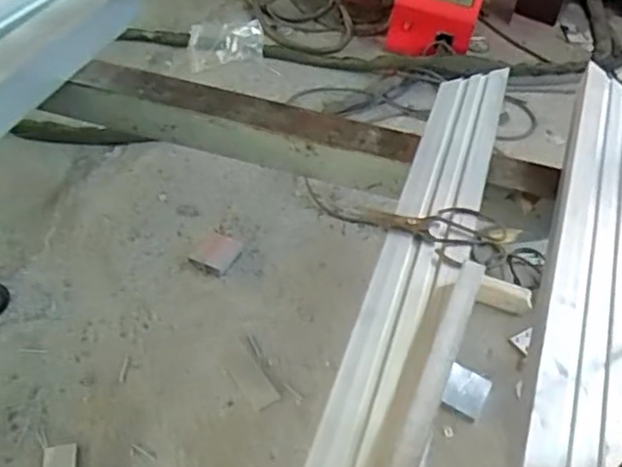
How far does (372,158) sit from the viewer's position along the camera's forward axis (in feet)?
3.303

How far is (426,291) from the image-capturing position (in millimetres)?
720

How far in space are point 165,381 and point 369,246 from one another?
0.544 m

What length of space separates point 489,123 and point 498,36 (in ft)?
4.756

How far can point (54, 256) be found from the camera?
1389 mm

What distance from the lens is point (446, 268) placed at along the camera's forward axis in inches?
28.97

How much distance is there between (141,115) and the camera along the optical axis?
1.091m

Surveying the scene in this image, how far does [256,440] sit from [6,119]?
0.696 meters

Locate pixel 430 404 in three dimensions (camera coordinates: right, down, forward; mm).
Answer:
(108, 155, 583)

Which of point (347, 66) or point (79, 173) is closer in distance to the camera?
point (79, 173)

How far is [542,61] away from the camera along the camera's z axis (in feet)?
7.046

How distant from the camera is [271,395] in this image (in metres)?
1.172

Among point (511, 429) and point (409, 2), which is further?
point (409, 2)

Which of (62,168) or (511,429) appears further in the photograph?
(62,168)

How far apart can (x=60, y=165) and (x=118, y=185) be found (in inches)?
7.09

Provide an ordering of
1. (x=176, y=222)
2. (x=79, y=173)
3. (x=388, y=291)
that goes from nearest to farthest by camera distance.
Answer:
1. (x=388, y=291)
2. (x=176, y=222)
3. (x=79, y=173)

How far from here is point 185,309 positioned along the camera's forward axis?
130.6cm

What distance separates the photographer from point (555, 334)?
68.9cm

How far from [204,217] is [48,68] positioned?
493mm

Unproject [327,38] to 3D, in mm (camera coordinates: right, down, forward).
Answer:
(54, -641, 2127)

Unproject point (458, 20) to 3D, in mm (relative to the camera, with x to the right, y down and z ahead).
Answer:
(466, -672, 2027)

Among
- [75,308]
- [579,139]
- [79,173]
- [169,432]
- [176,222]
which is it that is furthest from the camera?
[79,173]

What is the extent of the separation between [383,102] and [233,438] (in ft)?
3.618
